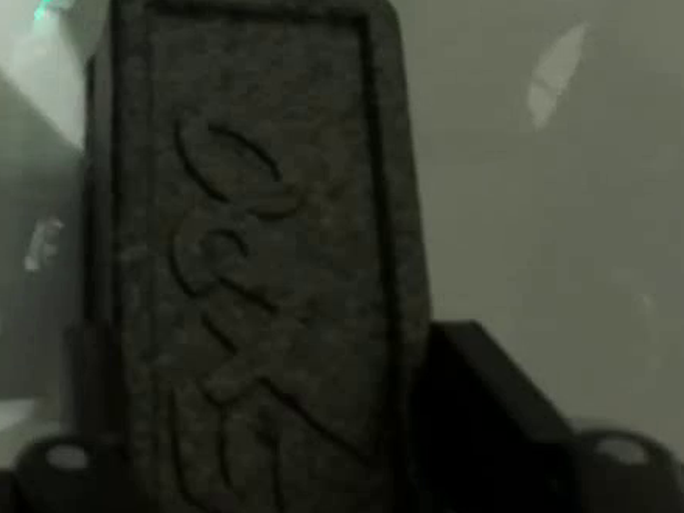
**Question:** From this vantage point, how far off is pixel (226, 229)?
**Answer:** Estimated at 18.0 centimeters.

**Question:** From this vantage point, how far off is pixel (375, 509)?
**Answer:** Estimated at 16.7 centimeters.

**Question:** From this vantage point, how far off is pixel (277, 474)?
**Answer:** Estimated at 16.4 centimeters.

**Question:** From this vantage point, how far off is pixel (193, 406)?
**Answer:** Estimated at 16.4 centimeters.

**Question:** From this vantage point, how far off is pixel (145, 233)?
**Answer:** Estimated at 17.4 centimeters.

